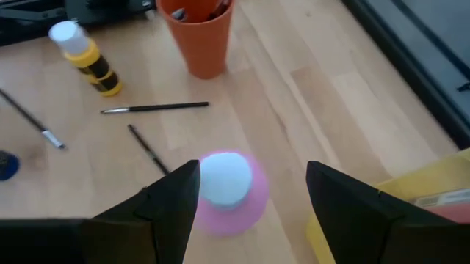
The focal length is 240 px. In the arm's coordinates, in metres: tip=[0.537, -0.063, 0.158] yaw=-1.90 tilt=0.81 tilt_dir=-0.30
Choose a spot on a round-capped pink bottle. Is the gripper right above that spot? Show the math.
Round-capped pink bottle: at (225, 192)
Where the gripper would land: (256, 174)
Gap right in the picture ≈ -0.015 m
Gap up in the picture ≈ -0.009 m
Picture right, in the arm's axes = (cos(yaw), sin(yaw)) = (cos(-1.90), sin(-1.90)) = (-0.323, -0.946)
Picture up, in the arm's axes = (-sin(yaw), cos(yaw)) = (0.946, -0.323)
Move = gap right × picture right + gap up × picture up = -0.015 × (-0.323, -0.946) + (-0.009) × (0.946, -0.323) = (-0.004, 0.017) m
Target = tip + move = (0.537, -0.063) + (-0.004, 0.017) = (0.533, -0.046) m
Distance to move = √((-0.004)² + 0.017²) = 0.017 m
Lined up (within 0.02 m)? 0.017 < 0.02, so yes
